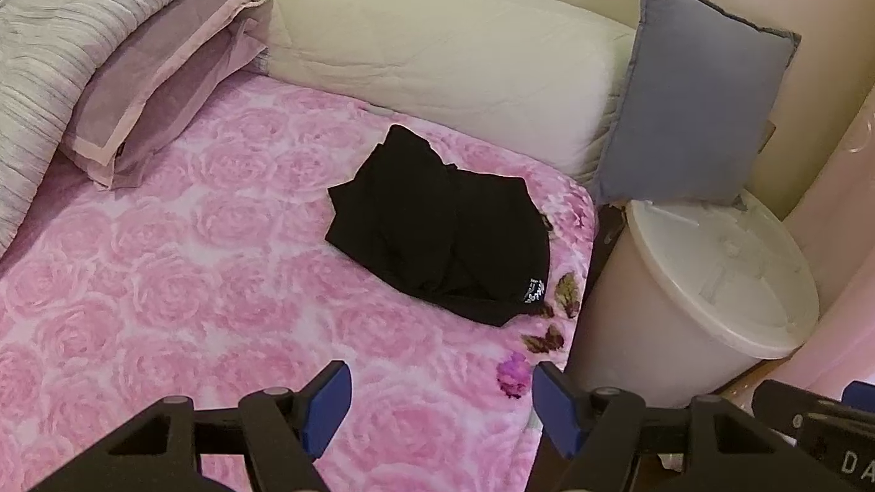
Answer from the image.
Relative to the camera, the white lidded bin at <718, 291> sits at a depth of 28.6 inches.
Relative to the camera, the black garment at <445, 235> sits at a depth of 25.9 inches.
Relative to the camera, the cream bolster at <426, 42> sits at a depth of 30.7 inches.
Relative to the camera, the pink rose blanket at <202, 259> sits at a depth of 24.2 inches.
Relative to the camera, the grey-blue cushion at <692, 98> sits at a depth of 28.1 inches.
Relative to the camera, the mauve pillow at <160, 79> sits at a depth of 25.7 inches.
